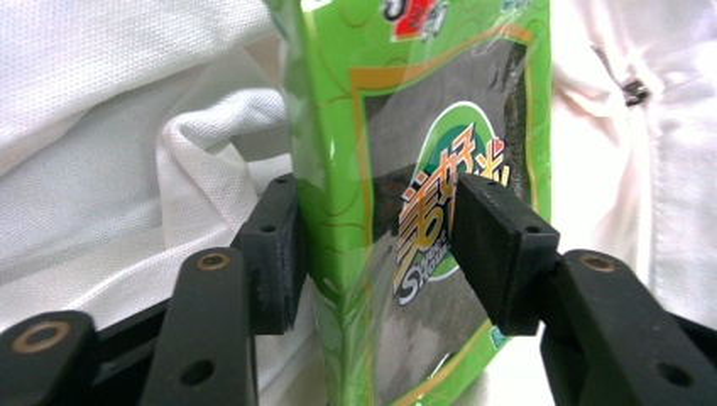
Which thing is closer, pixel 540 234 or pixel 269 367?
pixel 540 234

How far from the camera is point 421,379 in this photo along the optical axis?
10.7 centimetres

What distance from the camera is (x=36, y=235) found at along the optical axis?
0.099 meters

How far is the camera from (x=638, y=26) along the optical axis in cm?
13.7

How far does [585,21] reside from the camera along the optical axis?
14.5 cm

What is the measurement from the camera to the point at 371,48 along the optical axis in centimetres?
6.6

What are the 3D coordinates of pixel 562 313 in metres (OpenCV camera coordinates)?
(0.038, 0.021, 0.067)

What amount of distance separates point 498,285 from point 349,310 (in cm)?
3.2

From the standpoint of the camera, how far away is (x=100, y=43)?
7.9 cm

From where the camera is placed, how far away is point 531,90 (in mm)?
109

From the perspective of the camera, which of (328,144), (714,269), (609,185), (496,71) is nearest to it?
(328,144)

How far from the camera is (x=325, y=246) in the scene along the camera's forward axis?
7.3cm

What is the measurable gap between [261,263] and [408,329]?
47mm

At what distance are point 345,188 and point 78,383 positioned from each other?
0.049 meters

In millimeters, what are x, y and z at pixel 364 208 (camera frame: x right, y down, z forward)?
(2, 1, 74)

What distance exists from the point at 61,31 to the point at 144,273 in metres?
0.061

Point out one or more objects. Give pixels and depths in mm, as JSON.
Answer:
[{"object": "packet", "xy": [423, 170], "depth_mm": 85}]
